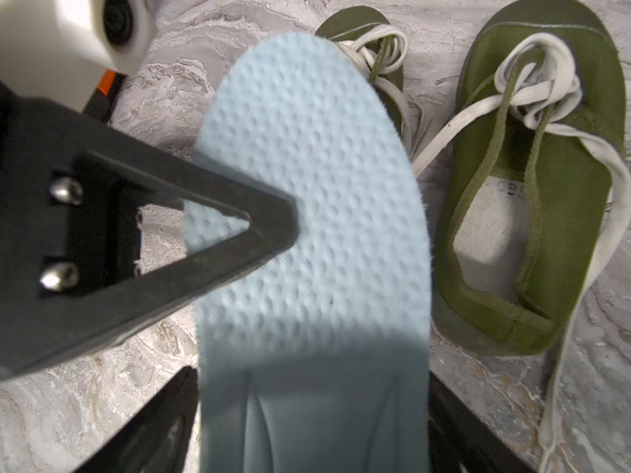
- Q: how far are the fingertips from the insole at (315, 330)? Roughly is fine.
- 1 in
